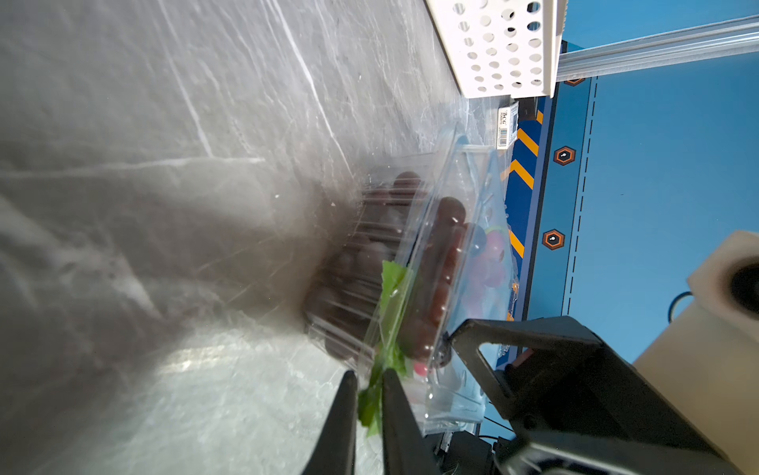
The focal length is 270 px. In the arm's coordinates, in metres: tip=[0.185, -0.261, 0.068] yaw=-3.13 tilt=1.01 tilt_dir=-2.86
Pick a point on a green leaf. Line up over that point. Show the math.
Green leaf: at (393, 279)
Going straight down, the gripper lands at: (371, 384)
Error right in the picture ≈ 0.025 m
Error up in the picture ≈ 0.028 m
Picture right, in the arm's axes = (cos(yaw), sin(yaw)) = (cos(-3.13), sin(-3.13)) = (-1.000, -0.012)
Picture up, in the arm's axes = (-sin(yaw), cos(yaw)) = (0.012, -1.000)
Move = error right × picture right + error up × picture up = 0.025 × (-1.000, -0.012) + 0.028 × (0.012, -1.000) = (-0.025, -0.028) m
Goal = tip + move = (0.185, -0.261) + (-0.025, -0.028) = (0.160, -0.289) m
Distance to move = √((-0.025)² + (-0.028)²) = 0.038 m
Lined up before the move (within 0.02 m)? 0.038 ≥ 0.02, so no
